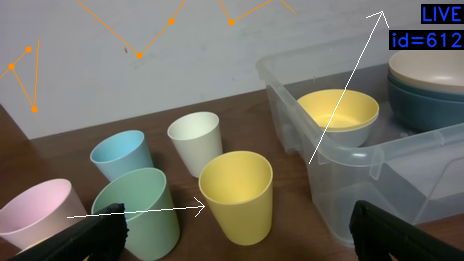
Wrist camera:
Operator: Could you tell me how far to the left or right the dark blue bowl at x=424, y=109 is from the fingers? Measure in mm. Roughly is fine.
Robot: 253 millimeters to the right
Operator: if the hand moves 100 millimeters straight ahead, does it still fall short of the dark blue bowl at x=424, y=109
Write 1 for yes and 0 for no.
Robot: 1
